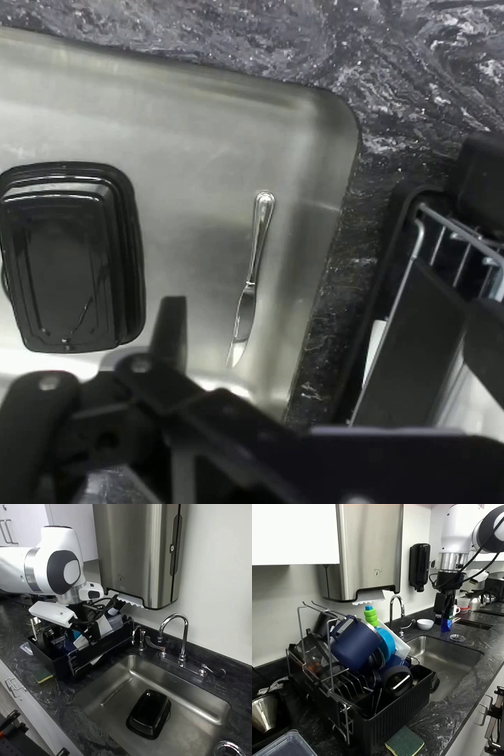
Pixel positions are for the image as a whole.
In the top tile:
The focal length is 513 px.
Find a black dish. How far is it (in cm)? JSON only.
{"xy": [65, 259], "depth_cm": 55.2}
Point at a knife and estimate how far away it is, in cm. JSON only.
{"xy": [250, 286], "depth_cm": 60.6}
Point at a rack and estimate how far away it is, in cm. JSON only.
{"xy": [472, 239], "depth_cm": 29.5}
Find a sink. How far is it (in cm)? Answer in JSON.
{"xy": [192, 132], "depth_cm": 53.0}
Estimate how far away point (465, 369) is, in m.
0.272
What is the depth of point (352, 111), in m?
0.390
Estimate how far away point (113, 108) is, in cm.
51.7
